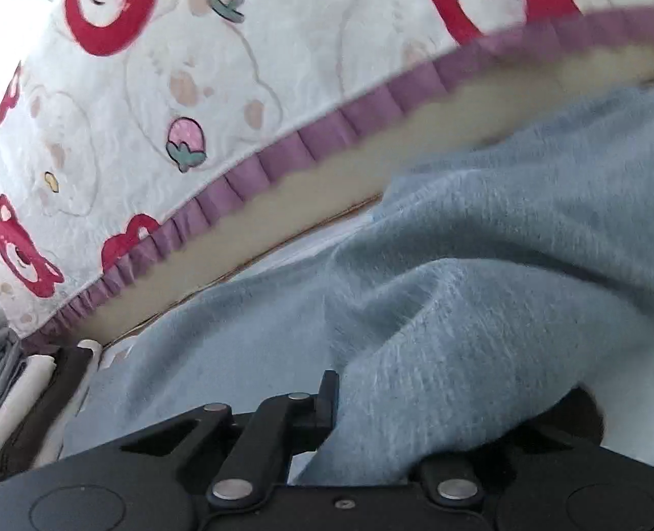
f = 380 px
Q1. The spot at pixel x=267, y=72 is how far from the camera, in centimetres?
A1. 37.6

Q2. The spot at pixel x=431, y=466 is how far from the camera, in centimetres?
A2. 6.1

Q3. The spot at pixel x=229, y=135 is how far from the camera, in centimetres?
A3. 43.0

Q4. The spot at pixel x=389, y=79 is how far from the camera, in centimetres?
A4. 36.8

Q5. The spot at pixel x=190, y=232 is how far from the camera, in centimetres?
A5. 53.1

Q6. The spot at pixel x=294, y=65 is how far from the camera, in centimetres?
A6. 36.8

